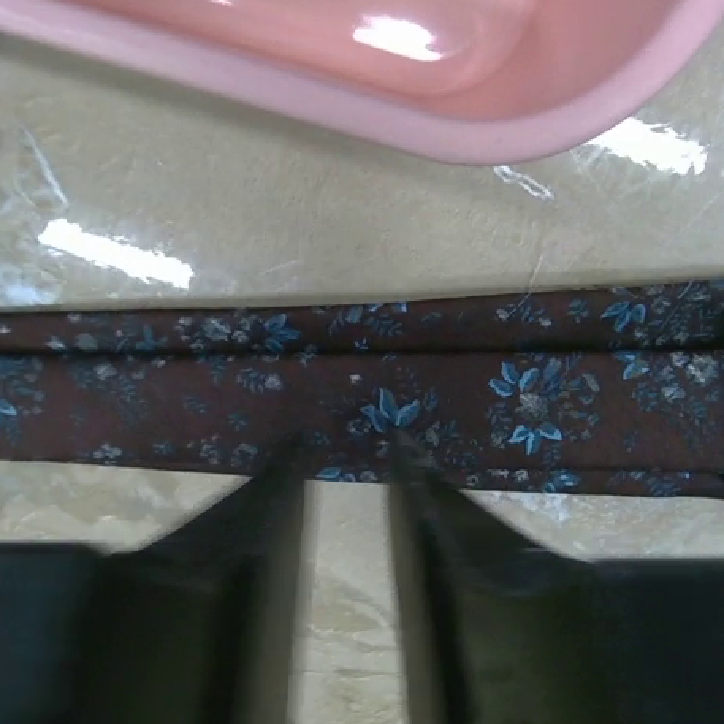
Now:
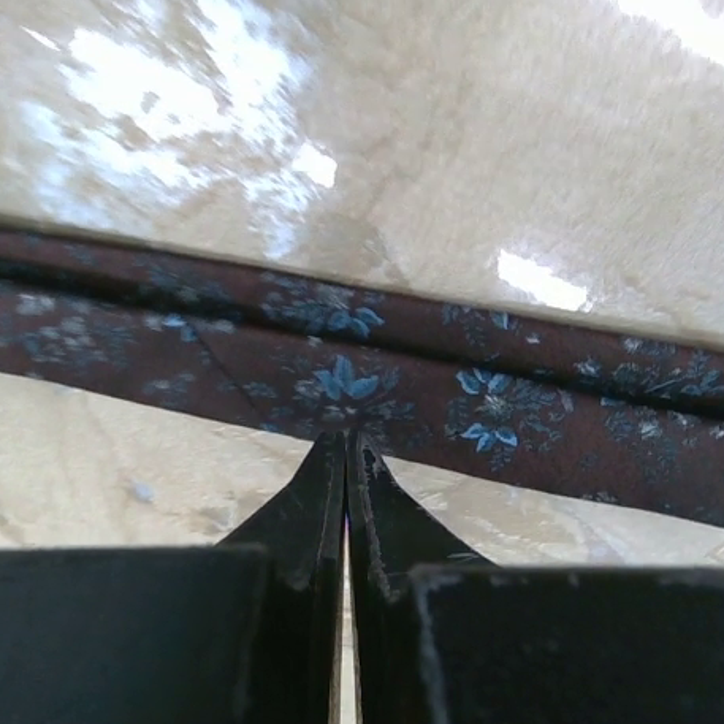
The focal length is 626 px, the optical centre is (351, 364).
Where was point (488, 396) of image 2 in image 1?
moved
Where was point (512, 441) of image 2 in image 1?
moved
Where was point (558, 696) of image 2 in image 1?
on the gripper
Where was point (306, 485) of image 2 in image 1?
on the gripper
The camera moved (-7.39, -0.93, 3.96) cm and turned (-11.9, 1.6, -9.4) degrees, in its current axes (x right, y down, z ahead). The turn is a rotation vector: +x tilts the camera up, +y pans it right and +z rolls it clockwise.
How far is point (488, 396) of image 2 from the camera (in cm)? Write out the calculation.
In image 1: it moved, so can't triangulate
Depth ≈ 14.7 cm
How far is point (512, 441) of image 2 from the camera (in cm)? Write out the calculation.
In image 1: it moved, so can't triangulate
Depth ≈ 15.3 cm
